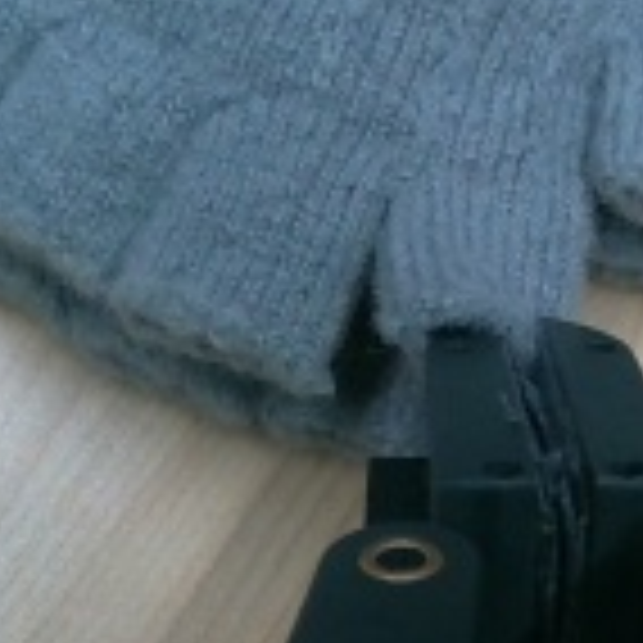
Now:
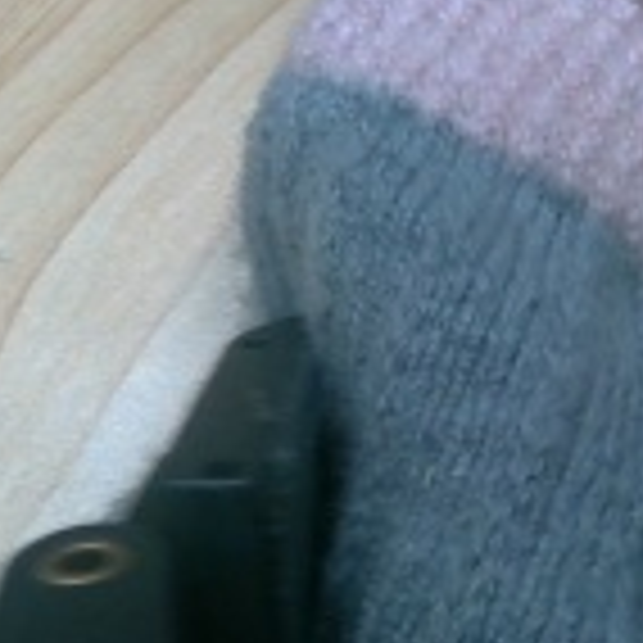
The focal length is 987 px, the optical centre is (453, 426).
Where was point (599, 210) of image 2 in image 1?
out of view
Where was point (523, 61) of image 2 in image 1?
out of view
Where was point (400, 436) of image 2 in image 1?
out of view
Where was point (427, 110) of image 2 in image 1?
out of view
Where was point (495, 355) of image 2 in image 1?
out of view
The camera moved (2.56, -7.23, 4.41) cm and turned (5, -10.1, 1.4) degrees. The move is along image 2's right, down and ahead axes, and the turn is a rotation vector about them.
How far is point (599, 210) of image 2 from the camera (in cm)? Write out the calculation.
In image 1: out of view, so can't triangulate
Depth ≈ 10.3 cm
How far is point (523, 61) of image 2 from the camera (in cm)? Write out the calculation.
In image 1: out of view, so can't triangulate
Depth ≈ 10.5 cm
